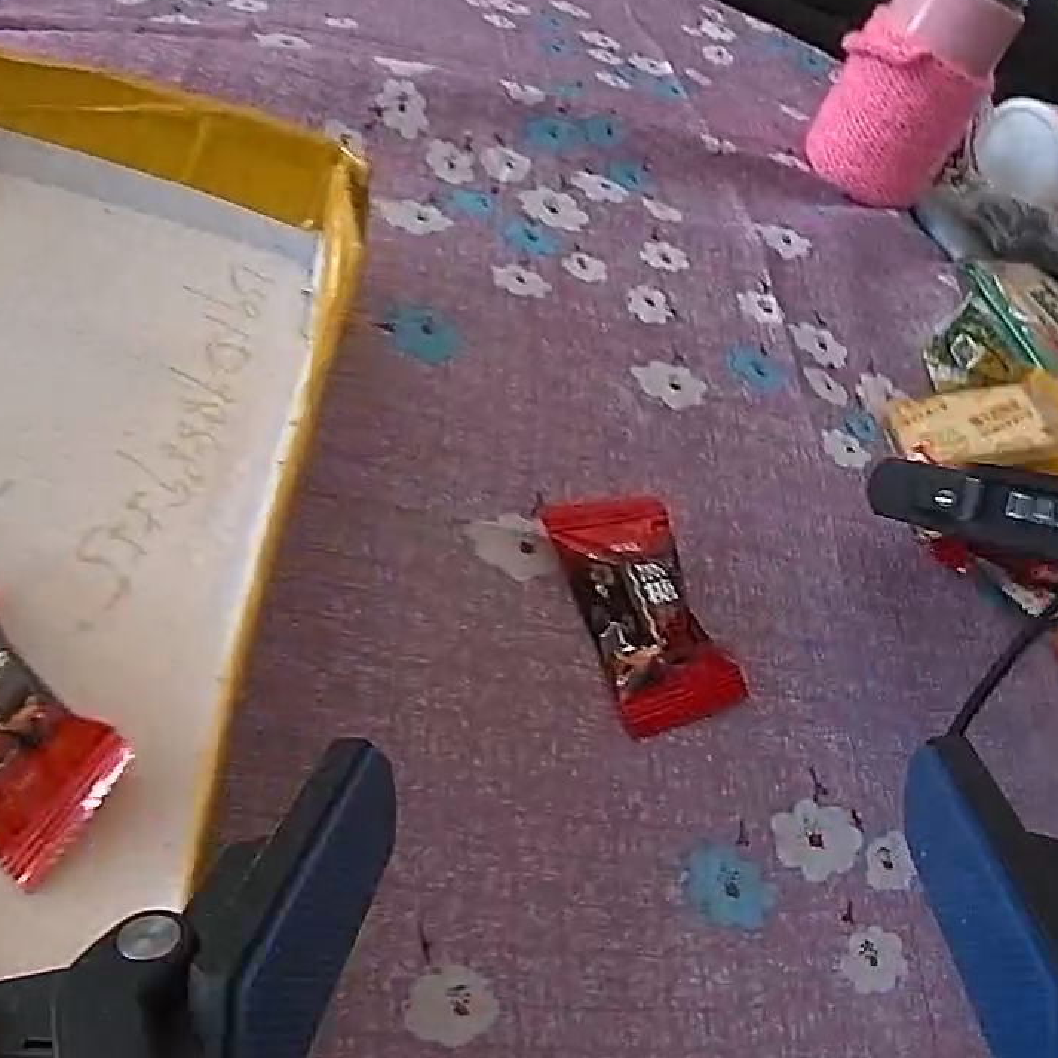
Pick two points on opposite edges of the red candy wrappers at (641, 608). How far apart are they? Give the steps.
Physical span: about 6.8 cm
Edges: (591, 497), (693, 722)
Apparent span = sqrt((693 - 591)^2 + (722 - 497)^2) = 247 px
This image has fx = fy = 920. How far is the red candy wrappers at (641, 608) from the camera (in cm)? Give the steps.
Depth = focal length * physical span / apparent span = 920 * 6.8 / 247 = 25.3 cm
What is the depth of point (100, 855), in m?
0.14
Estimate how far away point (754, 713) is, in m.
0.24
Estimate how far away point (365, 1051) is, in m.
0.14
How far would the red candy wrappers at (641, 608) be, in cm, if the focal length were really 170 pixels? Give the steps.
Depth = focal length * physical span / apparent span = 170 * 6.8 / 247 = 4.7 cm
